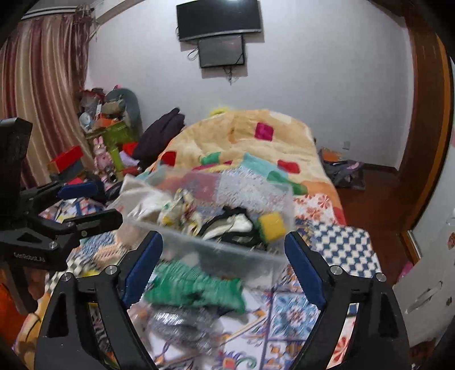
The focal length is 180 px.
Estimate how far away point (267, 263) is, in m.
0.170
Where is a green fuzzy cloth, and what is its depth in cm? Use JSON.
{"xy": [196, 287], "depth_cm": 16.2}
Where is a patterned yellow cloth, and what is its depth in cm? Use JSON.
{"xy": [179, 210], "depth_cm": 23.6}
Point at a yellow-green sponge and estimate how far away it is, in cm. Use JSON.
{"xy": [271, 223], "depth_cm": 19.9}
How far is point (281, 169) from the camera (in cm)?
59.1
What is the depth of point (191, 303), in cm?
15.3
